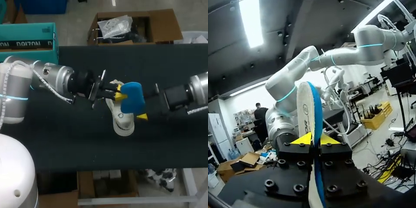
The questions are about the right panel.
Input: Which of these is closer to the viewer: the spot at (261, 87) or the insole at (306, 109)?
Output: insole at (306, 109)
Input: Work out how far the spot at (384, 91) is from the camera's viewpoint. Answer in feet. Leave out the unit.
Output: 14.3
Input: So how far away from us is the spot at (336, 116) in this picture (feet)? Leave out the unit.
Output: 4.4
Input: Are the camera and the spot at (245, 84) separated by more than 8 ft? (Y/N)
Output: Y.
